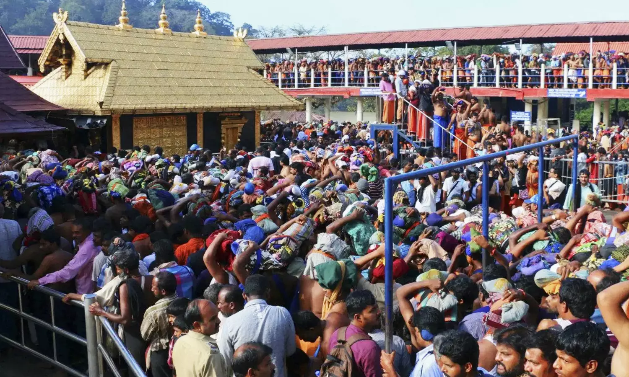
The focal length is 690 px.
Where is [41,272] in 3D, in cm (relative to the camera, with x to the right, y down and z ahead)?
(-237, 73, 599)

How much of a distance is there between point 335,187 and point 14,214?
13.1 feet

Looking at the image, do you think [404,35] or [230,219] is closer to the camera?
[230,219]

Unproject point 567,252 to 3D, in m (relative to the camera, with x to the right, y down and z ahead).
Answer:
(2.22, 0.56, 6.04)

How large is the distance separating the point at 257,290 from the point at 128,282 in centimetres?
110

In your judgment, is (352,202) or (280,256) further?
(352,202)

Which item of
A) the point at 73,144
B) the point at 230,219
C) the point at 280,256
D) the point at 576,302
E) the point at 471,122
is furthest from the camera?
the point at 73,144

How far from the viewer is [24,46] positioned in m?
35.7

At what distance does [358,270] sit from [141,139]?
11912 mm

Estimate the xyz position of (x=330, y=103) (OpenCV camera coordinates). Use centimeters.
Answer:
(75, -406, 3294)

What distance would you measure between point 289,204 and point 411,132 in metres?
7.37

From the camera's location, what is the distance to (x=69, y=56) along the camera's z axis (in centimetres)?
1659

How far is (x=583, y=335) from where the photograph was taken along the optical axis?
131 inches

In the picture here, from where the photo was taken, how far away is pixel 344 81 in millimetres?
29906

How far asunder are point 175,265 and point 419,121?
977 centimetres

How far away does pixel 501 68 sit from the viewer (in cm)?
2581

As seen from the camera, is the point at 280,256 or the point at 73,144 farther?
the point at 73,144

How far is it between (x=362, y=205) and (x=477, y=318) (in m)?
3.21

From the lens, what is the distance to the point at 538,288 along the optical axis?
5.11 m

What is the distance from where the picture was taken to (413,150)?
48.2 ft

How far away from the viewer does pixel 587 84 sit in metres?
23.8

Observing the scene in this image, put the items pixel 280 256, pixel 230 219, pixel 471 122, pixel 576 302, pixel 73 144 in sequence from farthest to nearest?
1. pixel 73 144
2. pixel 471 122
3. pixel 230 219
4. pixel 280 256
5. pixel 576 302

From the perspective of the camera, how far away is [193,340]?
4.04 metres
